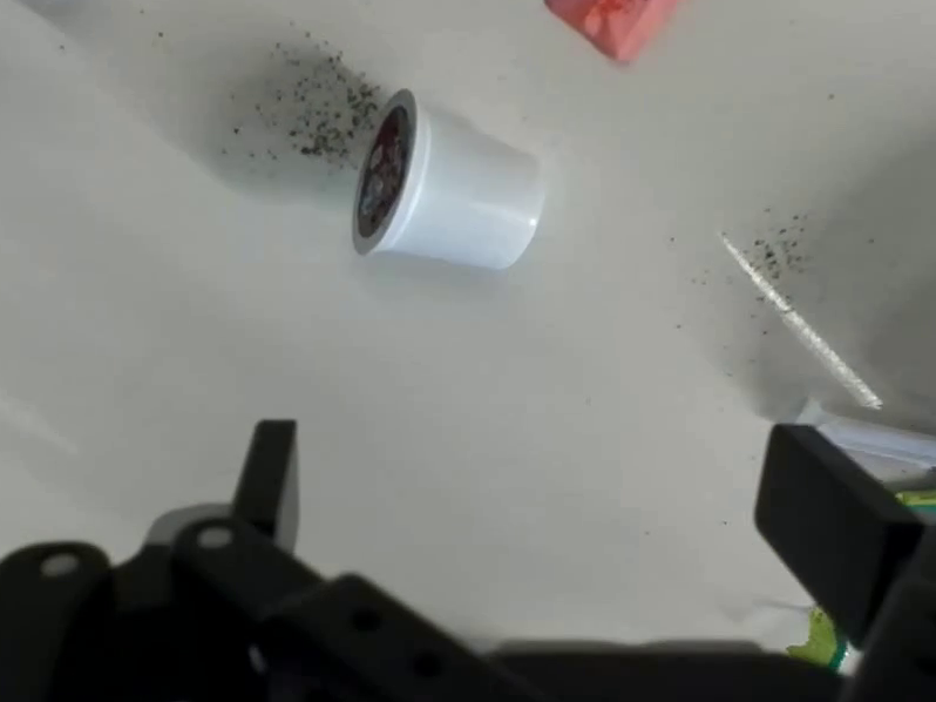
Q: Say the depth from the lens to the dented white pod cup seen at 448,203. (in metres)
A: approximately 0.246 m
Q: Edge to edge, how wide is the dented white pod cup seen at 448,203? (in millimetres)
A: approximately 40 mm
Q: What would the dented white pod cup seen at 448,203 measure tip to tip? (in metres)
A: approximately 0.058 m
